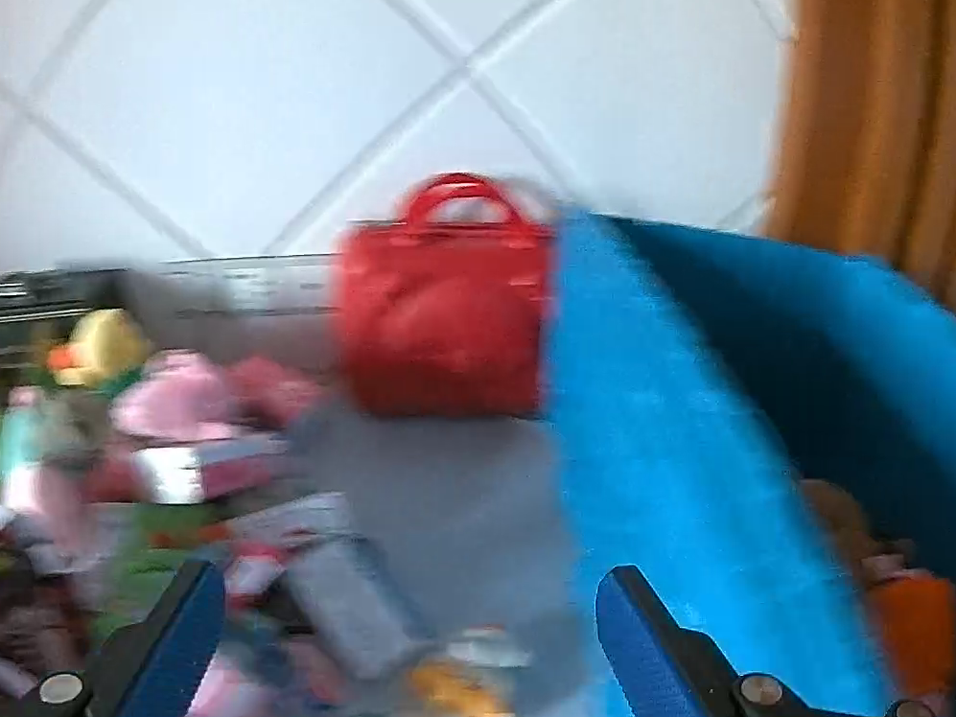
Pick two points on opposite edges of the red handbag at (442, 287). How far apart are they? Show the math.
Real size ≈ 29.4 cm
Edge pixels: (437, 415), (447, 173)
Apparent size = √((447 - 437)² + (415 - 173)²) = 242 px
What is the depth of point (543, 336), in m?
0.665
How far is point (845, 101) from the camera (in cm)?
53.7
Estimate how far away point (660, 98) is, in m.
0.651
